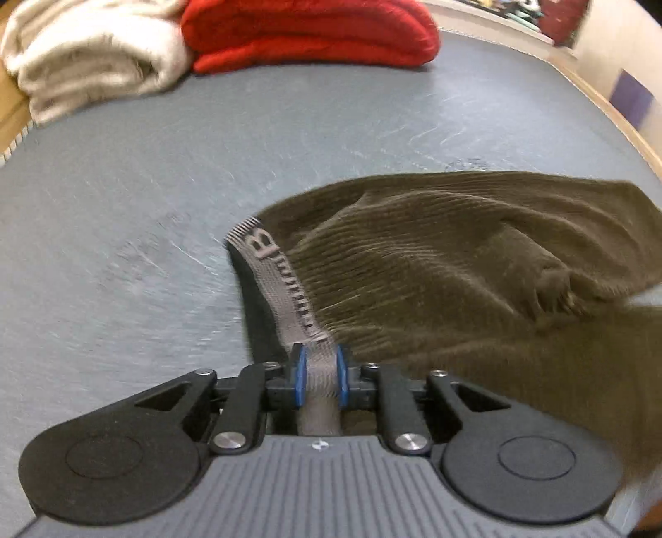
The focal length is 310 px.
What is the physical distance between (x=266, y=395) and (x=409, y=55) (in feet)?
2.245

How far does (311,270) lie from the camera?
241 mm

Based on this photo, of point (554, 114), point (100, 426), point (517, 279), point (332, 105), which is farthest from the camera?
point (554, 114)

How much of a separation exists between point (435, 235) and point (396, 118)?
225mm

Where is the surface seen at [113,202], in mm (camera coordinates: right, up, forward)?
(-258, 88, 294)

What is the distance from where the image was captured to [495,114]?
1.385 ft

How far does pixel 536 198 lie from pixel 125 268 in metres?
0.445

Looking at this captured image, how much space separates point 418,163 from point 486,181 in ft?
0.267

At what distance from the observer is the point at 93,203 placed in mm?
294

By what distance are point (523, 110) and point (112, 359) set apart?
28.79 inches

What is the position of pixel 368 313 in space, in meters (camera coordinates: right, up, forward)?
(0.028, -0.026, 0.227)

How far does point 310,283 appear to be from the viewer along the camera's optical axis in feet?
0.782

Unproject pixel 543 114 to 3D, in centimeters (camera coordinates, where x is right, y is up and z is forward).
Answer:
(44.2, 33.7, 46.2)

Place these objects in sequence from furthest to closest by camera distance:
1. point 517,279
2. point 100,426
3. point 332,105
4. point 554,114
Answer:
point 554,114 → point 332,105 → point 517,279 → point 100,426

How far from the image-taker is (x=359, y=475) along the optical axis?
0.169 ft

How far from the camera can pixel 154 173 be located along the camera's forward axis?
1.045ft

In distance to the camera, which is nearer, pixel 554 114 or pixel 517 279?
pixel 517 279

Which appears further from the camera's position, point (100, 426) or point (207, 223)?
point (207, 223)

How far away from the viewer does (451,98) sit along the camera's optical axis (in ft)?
1.435

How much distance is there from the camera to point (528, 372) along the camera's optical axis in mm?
196

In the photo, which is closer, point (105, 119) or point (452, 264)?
point (452, 264)

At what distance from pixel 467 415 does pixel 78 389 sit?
0.284 m

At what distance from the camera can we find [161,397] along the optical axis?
7.7 centimetres
